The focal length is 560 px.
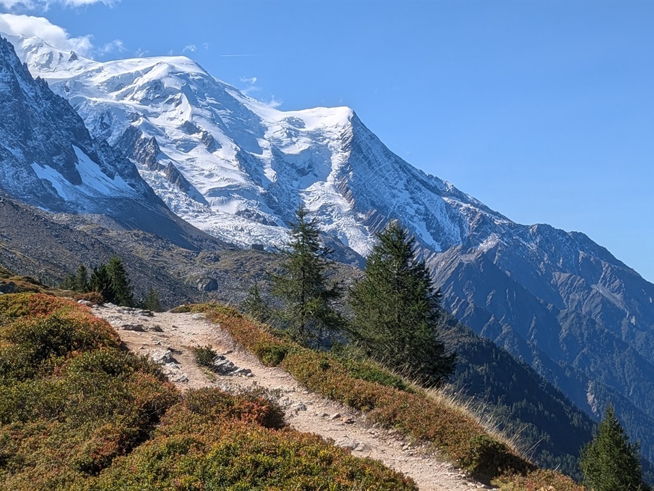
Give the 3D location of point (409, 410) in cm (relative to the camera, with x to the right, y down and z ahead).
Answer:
(238, 475, 1610)

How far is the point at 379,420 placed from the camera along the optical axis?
16312 millimetres

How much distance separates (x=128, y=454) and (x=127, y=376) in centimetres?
466

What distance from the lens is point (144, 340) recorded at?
24.2 meters

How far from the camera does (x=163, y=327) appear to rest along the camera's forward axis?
28.6m

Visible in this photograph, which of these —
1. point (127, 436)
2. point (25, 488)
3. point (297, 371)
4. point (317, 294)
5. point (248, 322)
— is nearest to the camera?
point (25, 488)

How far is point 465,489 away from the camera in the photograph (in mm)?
13068

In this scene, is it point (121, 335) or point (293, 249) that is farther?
point (293, 249)

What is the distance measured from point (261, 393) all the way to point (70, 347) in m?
7.18

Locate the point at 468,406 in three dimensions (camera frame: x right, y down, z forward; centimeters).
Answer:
(487, 556, 1931)

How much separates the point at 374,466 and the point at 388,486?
0.86 m

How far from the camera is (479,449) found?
1398 cm

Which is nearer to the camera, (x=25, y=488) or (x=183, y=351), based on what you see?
(x=25, y=488)

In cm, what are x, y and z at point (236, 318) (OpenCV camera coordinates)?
(-485, 395, 3023)

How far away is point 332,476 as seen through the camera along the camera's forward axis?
10.7m

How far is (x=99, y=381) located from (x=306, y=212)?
28051 millimetres

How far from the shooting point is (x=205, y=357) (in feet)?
71.1

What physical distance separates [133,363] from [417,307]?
85.9 feet

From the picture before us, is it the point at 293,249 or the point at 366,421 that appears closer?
the point at 366,421

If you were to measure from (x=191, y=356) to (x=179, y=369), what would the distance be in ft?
8.49

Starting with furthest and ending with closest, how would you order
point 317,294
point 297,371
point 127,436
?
point 317,294, point 297,371, point 127,436

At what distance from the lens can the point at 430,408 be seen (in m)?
16.3

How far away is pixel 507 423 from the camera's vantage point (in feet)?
74.2
